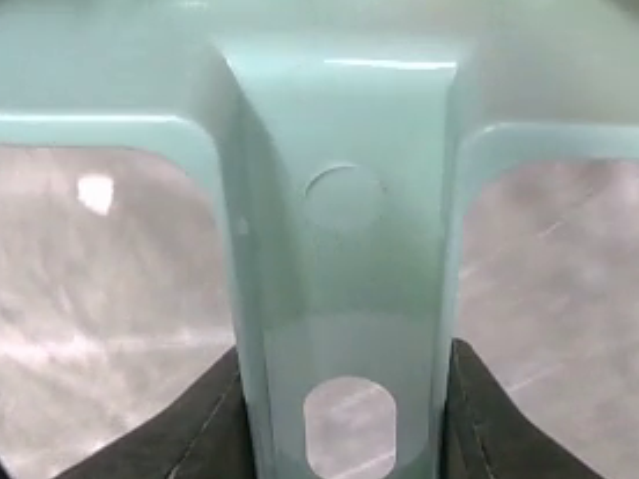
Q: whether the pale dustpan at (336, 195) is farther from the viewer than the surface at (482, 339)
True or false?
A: False.
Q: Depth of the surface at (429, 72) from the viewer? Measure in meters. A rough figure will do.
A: Roughly 0.09 meters.
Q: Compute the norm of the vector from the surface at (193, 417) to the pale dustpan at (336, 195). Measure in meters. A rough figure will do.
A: Estimated: 0.03 meters.
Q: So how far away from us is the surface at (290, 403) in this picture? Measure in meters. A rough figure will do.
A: Roughly 0.12 meters.
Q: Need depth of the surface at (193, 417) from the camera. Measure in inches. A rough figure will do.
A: About 4 inches from the camera.
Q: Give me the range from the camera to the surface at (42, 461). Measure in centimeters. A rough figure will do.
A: 29 centimeters.
